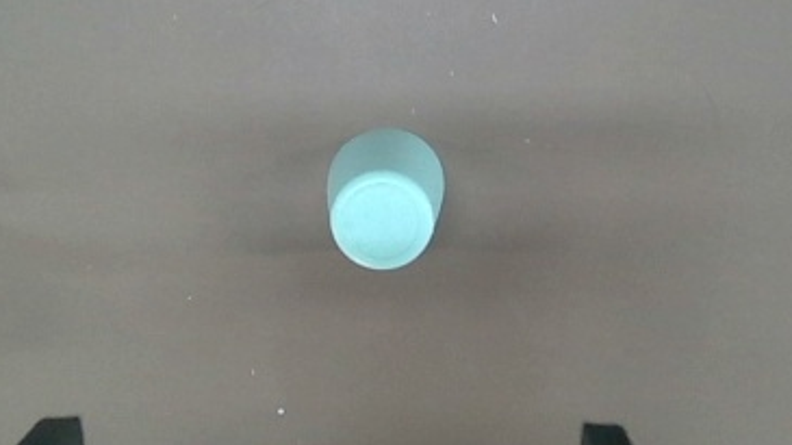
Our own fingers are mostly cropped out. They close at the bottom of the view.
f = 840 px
fingertip-to-pale mint-green tapered plastic cup located at (x=387, y=172) displacement:
0.9 cm to the right, then 0.7 cm up, then 29.6 cm forward
